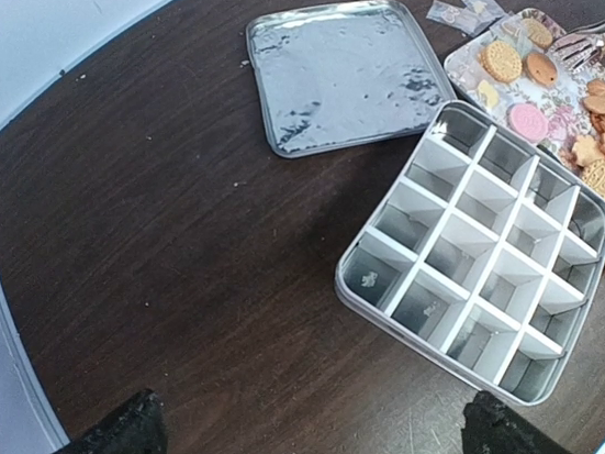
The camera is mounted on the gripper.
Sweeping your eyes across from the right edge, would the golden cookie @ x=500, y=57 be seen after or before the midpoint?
Before
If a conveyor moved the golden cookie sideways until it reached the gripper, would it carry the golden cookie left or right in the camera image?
Left
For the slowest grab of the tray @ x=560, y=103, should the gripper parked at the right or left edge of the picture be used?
Left
